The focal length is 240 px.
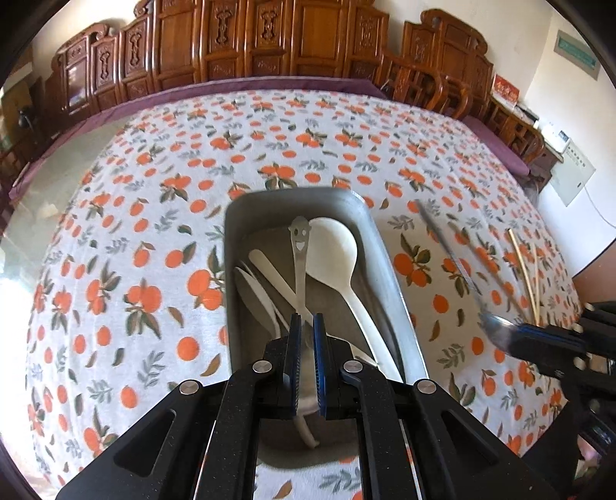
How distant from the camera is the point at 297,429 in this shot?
0.14 meters

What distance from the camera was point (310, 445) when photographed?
0.14 m

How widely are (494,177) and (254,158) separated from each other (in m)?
0.52

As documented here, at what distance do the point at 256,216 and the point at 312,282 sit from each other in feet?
0.26

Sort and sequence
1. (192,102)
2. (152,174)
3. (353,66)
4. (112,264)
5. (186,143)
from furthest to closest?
(353,66)
(192,102)
(186,143)
(152,174)
(112,264)

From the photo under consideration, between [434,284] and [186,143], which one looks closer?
[434,284]

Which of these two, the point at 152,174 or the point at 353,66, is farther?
the point at 353,66

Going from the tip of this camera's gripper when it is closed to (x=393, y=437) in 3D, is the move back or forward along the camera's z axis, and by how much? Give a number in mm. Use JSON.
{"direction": "back", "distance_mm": 84}

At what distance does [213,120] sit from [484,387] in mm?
580

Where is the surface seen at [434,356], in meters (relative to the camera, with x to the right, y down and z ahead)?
(0.120, 0.090, 0.188)

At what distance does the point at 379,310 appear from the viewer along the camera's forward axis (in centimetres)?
19.3

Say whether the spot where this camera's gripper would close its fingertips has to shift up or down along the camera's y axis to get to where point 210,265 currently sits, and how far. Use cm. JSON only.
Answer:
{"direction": "up", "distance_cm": 3.1}

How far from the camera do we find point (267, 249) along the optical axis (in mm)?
226

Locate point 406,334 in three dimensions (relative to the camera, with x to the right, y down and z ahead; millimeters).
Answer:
(71, 52, 154)

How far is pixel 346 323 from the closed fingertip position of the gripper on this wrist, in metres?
0.07

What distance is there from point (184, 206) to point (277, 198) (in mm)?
128

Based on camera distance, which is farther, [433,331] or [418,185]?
[418,185]

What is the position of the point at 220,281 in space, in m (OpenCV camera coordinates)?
(-0.081, 0.018, 0.208)

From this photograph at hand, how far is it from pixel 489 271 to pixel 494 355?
4.54 inches

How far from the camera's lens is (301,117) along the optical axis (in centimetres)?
39.1

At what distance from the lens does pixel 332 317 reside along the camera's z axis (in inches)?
7.76

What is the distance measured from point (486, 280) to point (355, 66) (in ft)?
3.92

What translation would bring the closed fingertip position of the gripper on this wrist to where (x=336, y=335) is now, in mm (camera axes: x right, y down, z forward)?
(24, 27, 58)

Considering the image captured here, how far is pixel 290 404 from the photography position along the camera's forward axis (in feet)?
0.22

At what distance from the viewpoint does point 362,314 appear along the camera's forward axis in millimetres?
182

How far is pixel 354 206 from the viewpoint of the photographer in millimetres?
213

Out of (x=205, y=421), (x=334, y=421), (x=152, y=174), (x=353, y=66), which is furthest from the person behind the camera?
(x=353, y=66)
